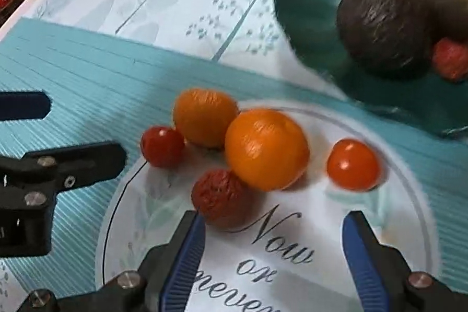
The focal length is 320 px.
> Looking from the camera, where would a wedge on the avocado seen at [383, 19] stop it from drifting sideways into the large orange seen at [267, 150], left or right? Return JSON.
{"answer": "left"}
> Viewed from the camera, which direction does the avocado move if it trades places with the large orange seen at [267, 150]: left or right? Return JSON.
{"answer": "left"}
